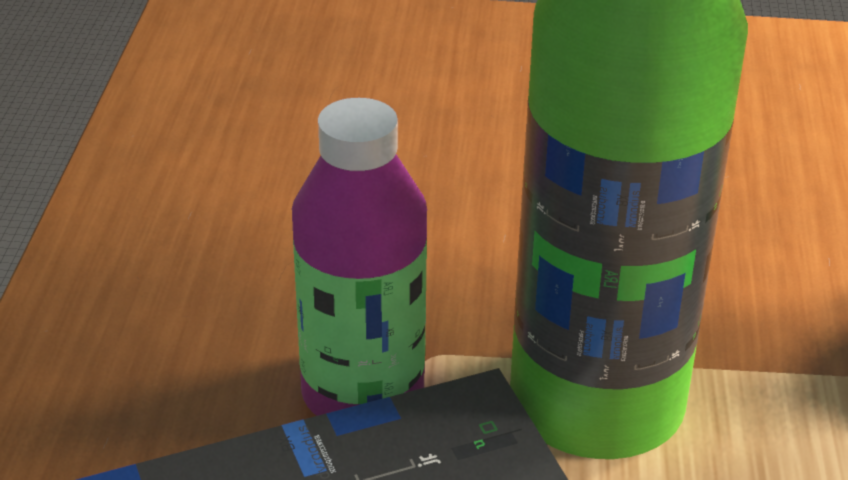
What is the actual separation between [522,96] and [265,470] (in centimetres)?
32.6

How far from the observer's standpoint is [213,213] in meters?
0.757

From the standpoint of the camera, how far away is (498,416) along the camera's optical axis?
2.017 ft

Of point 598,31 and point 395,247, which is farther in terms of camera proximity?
point 395,247

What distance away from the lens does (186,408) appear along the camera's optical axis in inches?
25.59

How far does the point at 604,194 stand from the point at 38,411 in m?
0.265

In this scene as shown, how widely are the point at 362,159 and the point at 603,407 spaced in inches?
5.58

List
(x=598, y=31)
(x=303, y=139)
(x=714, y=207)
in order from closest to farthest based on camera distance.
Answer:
1. (x=598, y=31)
2. (x=714, y=207)
3. (x=303, y=139)

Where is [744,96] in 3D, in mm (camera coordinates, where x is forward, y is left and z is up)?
(846, -178, 80)

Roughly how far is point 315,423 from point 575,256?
128 mm

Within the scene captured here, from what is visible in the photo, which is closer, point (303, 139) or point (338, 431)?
point (338, 431)

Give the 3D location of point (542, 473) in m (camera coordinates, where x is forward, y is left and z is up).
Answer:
(0.591, -0.046, -0.090)

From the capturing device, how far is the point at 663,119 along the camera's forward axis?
52.5 centimetres

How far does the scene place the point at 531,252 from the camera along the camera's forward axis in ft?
1.931

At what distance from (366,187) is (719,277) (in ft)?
0.727

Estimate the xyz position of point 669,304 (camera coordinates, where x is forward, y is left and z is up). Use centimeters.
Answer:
(58.2, -9.4, -2.5)

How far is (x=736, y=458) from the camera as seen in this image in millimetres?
630

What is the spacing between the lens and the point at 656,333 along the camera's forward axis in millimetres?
589

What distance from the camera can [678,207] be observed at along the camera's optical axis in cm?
55.2

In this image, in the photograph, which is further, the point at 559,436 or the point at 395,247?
the point at 559,436

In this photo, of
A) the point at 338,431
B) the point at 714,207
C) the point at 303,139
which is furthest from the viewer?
the point at 303,139

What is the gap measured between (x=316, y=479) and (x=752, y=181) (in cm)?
31.3

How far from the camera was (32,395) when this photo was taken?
2.150 ft
